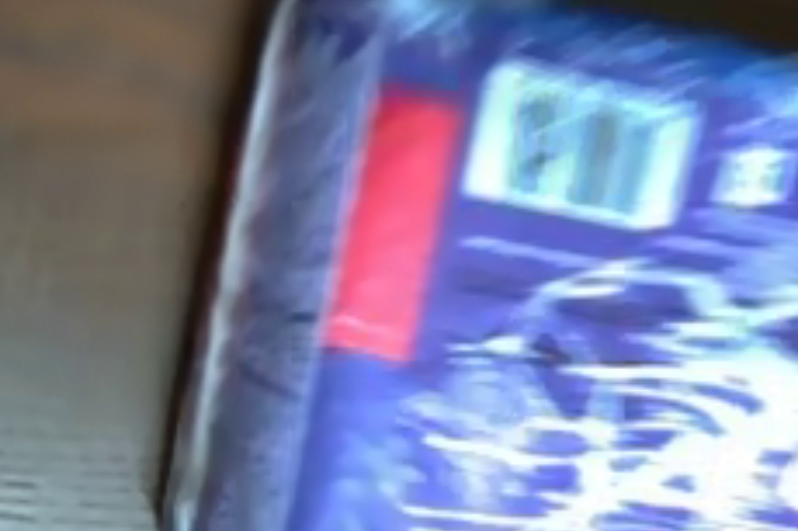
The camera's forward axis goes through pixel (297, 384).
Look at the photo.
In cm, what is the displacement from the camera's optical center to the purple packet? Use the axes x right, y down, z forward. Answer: [5.0, -2.2, 18.0]
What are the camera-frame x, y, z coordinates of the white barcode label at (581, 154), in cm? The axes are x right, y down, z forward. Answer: [4.3, -3.6, 17.5]
